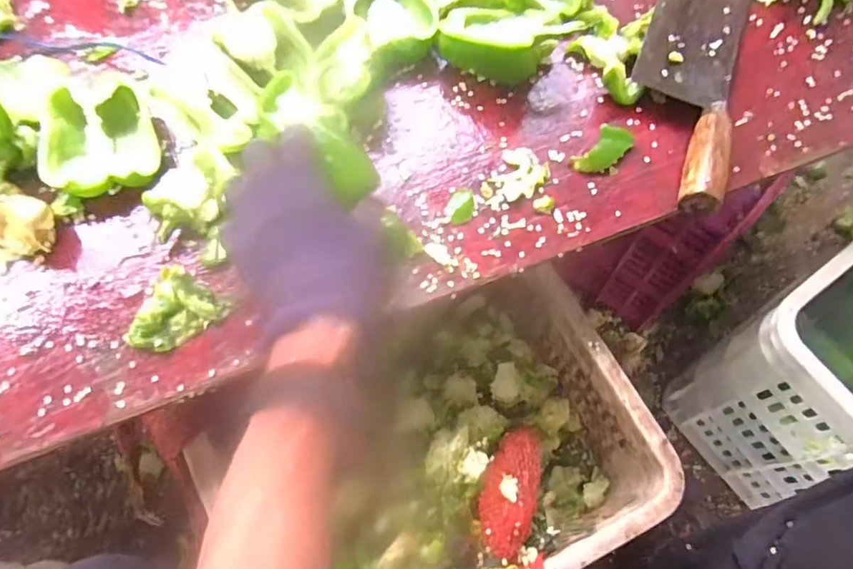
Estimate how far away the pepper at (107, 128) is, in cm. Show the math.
Edge pixels: (37, 145), (163, 145)
Actual size ≈ 10.0 cm
Apparent size = 163 - 37 = 126 px
Focal length ≈ 520 px
Distance from the camera = focal length * actual size / apparent size = 520 * 10.0 / 126 = 41.3 cm
